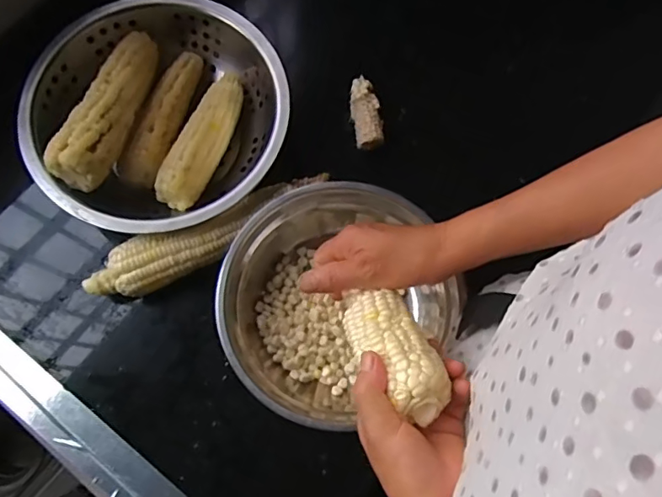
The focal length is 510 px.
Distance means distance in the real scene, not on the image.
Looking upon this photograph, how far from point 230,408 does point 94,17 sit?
0.436 metres

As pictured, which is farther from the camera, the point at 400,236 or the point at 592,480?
the point at 400,236

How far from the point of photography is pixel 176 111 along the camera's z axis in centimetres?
56.8

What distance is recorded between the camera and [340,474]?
501 millimetres

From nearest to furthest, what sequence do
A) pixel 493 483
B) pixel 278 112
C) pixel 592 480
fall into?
pixel 592 480
pixel 493 483
pixel 278 112

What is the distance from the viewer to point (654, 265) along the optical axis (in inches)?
6.74

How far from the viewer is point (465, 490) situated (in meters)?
0.271

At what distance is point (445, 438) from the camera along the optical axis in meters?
0.362

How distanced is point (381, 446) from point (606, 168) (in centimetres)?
24.3

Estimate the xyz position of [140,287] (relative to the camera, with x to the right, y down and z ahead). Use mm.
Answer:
(-187, 38, 502)

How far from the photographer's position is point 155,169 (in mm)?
541

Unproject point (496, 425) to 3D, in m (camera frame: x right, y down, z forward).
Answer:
(0.083, 0.089, 0.257)

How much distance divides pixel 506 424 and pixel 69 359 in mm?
445

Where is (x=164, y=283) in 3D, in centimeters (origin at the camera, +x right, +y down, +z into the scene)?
(-16.6, 3.5, 51.2)

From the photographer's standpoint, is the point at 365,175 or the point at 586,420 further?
the point at 365,175

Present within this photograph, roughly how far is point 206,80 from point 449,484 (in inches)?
19.57

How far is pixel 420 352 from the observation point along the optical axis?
362mm

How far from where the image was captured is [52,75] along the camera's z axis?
546mm

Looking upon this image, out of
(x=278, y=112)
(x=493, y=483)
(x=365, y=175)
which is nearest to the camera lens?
(x=493, y=483)

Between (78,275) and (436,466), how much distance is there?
0.419 m

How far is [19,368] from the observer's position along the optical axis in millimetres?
518

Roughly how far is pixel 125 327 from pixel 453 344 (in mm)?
332

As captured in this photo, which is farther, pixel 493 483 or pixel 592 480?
pixel 493 483
